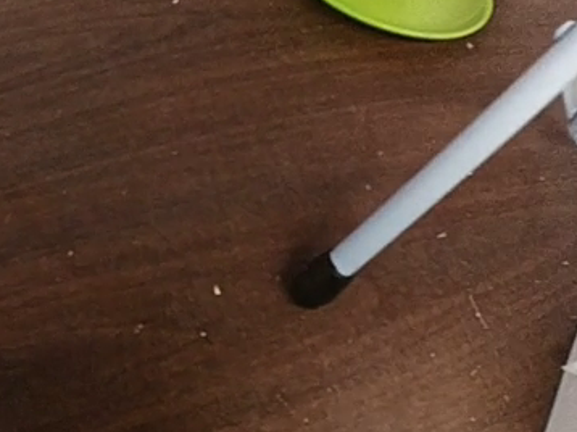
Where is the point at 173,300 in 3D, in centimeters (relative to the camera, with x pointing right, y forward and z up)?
(-5.2, 23.7, -3.8)

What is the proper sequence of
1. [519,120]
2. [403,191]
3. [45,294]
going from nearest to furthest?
[519,120]
[403,191]
[45,294]

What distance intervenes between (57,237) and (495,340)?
221mm

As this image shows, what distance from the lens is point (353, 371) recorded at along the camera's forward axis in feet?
0.773

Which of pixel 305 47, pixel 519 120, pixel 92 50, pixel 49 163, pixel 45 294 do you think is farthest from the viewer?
pixel 305 47

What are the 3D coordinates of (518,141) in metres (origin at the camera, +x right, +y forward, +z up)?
(0.145, 0.324, 0.050)

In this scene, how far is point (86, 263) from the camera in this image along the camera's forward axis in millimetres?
238

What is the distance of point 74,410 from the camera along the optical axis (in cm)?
20.6

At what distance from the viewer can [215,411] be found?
217mm

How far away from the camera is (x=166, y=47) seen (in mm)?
311

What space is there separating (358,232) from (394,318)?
0.055 metres

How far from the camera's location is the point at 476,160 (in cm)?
19.2

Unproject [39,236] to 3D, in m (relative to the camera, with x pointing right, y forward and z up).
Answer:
(-0.119, 0.241, -0.007)

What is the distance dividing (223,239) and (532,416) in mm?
177

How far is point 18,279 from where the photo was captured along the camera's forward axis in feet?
0.751

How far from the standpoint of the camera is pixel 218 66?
309 mm

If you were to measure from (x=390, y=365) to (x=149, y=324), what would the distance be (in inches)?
4.39

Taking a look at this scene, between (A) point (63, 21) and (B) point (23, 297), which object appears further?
(A) point (63, 21)

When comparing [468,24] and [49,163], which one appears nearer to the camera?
[49,163]

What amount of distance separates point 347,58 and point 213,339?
0.635ft

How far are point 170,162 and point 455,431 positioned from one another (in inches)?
7.54

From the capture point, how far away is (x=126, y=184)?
0.262 m
